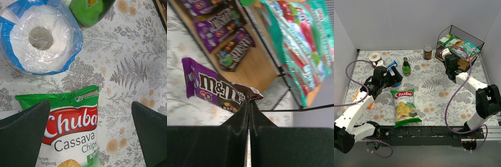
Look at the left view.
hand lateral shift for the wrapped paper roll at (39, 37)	7.1 cm left
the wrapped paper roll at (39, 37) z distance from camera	19.2 cm
